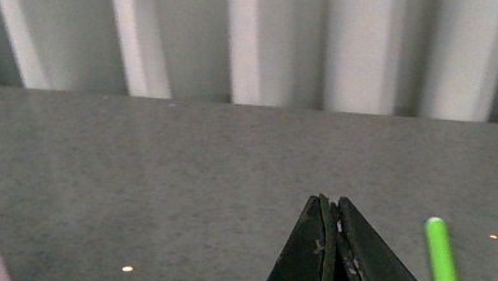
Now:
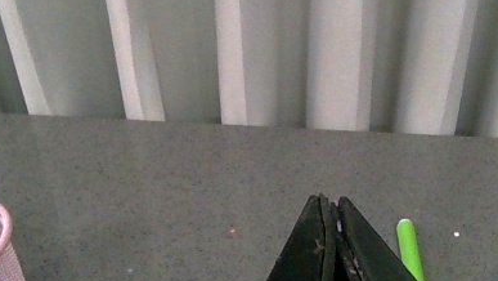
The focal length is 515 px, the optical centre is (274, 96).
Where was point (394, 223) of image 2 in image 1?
[422, 221]
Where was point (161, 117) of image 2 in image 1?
[167, 94]
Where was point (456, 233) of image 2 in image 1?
[490, 233]
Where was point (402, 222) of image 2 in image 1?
[431, 221]
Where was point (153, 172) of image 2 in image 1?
[157, 155]
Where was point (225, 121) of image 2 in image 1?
[237, 101]
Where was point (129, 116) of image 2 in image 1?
[132, 92]
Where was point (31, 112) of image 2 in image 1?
[28, 86]
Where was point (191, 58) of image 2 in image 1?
[200, 31]
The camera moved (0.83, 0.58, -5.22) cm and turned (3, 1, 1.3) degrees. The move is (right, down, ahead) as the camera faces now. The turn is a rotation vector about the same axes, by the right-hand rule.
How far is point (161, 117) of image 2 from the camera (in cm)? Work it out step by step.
Same point in image 1: (167, 94)
Lens distortion: small
With the camera's turn undone = (167, 94) rotated by (-3, -1, -1.3) degrees = (158, 124)
Shift in y = 124 - 117 = 7 px, too small to triangulate
Depth by eye ~ 65.2 cm
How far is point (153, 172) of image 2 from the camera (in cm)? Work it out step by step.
Same point in image 1: (157, 155)
Lens distortion: small
With the camera's turn undone = (157, 155) rotated by (-3, -1, -1.3) degrees = (148, 186)
Shift in y = 186 - 172 = 14 px
Pixels from centre = 186 - 96 = 90 px
Depth = (focal length * move down - pixels from centre * move ahead) / shift = (515 * 0.58 - 90 * (-5.22)) / 14 = (298.7 - (-469.8)) / 14 = 768.5 / 14 = 54.9 cm
